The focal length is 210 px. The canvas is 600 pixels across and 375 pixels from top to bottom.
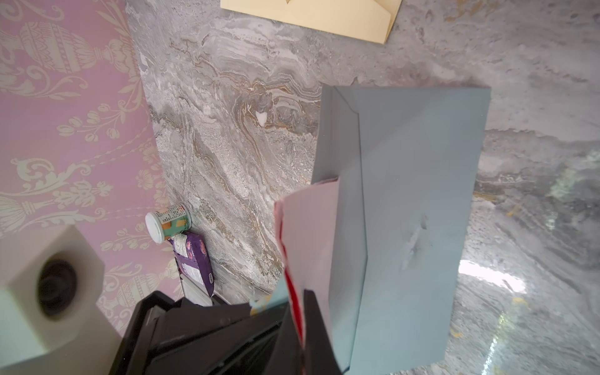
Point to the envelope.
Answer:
[415,178]

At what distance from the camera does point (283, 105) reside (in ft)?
0.82

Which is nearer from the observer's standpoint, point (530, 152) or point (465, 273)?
point (530, 152)

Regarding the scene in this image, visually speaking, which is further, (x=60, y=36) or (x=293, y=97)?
(x=60, y=36)

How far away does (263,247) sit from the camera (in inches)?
13.75

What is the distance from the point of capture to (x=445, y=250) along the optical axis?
0.17 meters

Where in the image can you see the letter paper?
(308, 234)

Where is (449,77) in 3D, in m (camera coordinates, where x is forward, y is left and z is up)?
(0.152, -0.108, 0.072)

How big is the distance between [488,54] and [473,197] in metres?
0.09

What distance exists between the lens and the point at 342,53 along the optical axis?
19.4cm

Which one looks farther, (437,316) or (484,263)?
(437,316)

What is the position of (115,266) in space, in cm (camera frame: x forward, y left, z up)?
(54.4, 48.0, -19.9)

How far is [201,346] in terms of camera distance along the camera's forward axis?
10.3cm

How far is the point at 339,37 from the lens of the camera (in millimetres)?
191

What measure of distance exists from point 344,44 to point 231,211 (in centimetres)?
30.1

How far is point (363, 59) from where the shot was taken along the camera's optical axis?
0.18 m

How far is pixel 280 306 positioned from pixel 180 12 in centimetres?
41.1

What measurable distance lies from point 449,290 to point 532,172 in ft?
0.35

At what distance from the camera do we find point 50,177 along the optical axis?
43.2cm
